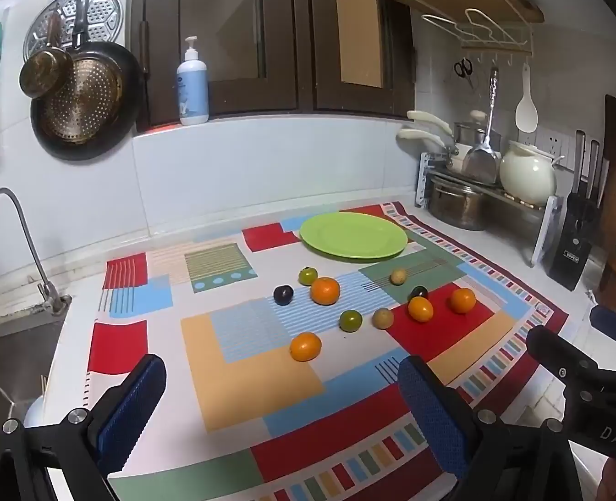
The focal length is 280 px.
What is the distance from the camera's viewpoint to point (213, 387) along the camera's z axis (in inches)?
10.11

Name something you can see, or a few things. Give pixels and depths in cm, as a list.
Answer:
- empty green plate (353, 235): 58.9 cm

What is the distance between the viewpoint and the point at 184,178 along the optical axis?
0.498m

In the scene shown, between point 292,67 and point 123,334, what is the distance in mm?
636

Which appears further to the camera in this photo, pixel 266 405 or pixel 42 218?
pixel 42 218

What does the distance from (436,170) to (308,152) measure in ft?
1.186

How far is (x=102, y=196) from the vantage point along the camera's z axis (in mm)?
425

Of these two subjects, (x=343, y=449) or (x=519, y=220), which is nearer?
(x=343, y=449)

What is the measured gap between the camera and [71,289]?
1.327 feet

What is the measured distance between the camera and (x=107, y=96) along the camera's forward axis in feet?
1.071

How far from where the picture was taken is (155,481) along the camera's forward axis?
0.496 ft

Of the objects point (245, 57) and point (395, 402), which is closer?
point (395, 402)

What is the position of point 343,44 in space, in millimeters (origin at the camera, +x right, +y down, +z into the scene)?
(107, -541, 589)

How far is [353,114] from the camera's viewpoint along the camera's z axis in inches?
26.73

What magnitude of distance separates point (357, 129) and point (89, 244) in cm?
65.2

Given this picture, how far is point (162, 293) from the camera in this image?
1.318 ft

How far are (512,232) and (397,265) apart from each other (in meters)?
0.506

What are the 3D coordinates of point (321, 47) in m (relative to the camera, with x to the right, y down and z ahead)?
(0.047, -0.498, 0.560)
